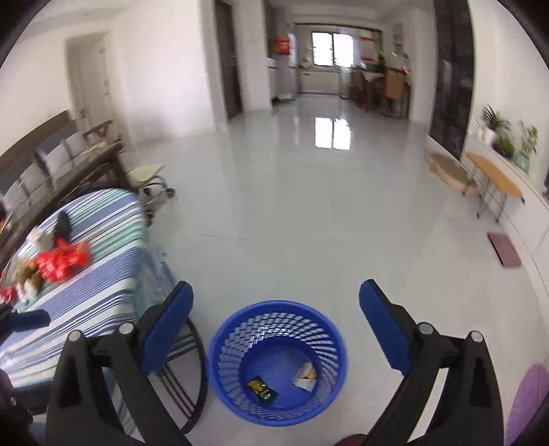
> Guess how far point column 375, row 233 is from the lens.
About 36.0 inches.
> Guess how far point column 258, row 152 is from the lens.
About 67.8 inches.
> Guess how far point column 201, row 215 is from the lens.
About 43.2 inches.
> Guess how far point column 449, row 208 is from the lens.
About 39.7 inches.
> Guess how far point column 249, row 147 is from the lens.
About 72.3 inches.
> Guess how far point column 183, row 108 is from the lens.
About 83.0 inches.
